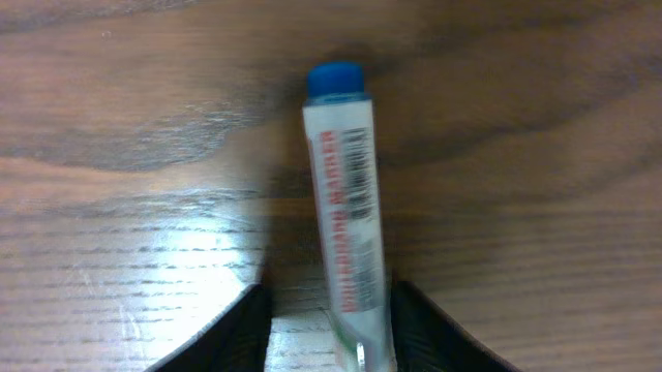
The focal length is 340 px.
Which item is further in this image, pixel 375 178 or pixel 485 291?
pixel 485 291

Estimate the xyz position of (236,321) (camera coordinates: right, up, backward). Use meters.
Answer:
(-0.019, -0.029, -0.069)

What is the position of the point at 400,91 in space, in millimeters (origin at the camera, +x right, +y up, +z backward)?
(19, 24, -87)

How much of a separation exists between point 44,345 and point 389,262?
10.7 cm

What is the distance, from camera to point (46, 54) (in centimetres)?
8.4

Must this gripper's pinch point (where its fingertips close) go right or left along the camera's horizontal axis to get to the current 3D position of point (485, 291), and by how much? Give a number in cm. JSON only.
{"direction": "right", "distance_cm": 4.7}

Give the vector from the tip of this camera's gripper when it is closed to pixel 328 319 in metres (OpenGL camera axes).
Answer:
(0.000, -0.006, -0.006)

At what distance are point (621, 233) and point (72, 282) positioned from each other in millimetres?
160

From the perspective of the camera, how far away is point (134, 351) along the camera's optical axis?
10.2 cm

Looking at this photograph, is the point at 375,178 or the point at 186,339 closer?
the point at 375,178

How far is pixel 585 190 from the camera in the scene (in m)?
0.093

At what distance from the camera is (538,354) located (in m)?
0.105

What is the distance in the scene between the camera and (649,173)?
0.092 meters

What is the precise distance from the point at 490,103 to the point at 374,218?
0.044 metres

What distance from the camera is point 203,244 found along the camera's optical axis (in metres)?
0.095

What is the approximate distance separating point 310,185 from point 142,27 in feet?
0.190

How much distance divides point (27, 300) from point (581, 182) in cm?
16.3

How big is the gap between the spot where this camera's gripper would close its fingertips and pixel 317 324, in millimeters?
10

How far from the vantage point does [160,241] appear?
3.72 inches

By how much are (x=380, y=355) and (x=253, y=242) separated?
45mm

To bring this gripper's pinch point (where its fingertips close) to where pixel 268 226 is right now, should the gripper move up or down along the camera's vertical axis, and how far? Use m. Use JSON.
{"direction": "up", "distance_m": 0.023}

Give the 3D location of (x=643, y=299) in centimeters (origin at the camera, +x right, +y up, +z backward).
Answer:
(9.6, -3.5, -10.1)

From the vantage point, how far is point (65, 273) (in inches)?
3.79

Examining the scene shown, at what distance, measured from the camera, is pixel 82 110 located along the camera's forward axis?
8.7cm
